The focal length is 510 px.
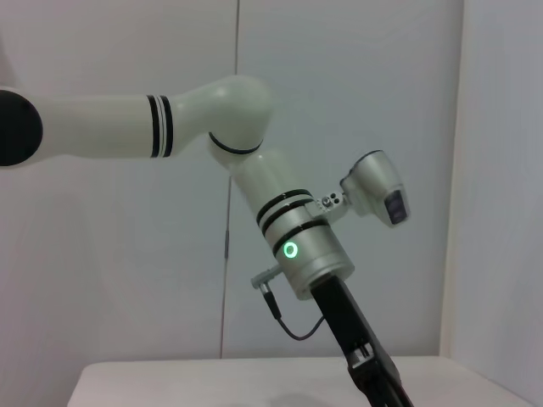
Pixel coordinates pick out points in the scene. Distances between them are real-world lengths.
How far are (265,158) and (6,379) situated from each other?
0.549 meters

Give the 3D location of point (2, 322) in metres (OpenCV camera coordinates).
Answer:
(-0.392, 0.168, 0.740)

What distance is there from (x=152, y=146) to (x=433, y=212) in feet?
1.816

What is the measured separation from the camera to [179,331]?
31.37 inches

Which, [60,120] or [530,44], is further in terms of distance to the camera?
[530,44]

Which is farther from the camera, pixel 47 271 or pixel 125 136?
pixel 47 271

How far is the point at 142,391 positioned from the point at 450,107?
625 millimetres

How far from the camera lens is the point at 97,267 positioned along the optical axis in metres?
0.755

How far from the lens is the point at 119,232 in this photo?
0.754 m

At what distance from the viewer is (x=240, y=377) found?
0.725 meters

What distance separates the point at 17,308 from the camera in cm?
74.2

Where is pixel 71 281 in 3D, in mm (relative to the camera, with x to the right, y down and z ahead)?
(-298, 112, 752)

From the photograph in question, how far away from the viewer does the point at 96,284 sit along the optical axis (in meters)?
0.759

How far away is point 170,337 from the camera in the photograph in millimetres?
795

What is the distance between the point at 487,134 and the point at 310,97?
10.57 inches

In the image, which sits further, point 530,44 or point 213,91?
point 530,44

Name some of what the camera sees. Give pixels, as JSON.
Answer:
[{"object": "green light", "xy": [291, 249]}]

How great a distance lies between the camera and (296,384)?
71.5 cm
